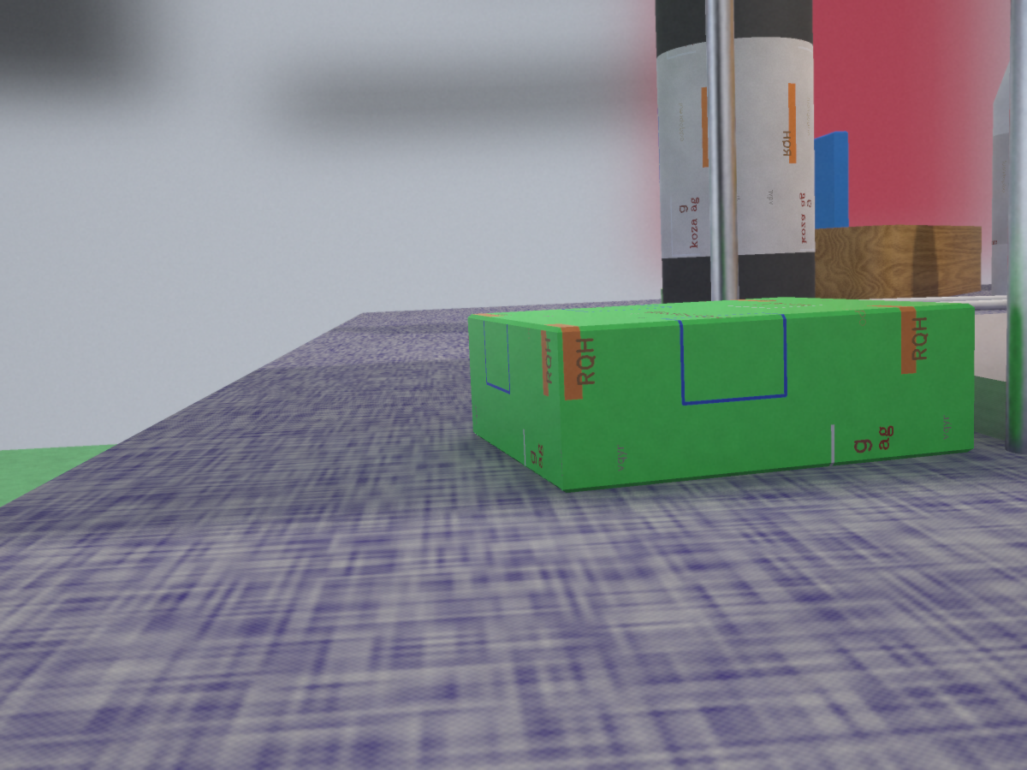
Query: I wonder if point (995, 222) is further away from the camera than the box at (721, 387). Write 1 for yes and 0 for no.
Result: 1
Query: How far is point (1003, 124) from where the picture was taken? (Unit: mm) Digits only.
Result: 705
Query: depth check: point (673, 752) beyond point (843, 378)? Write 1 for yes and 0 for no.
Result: 0
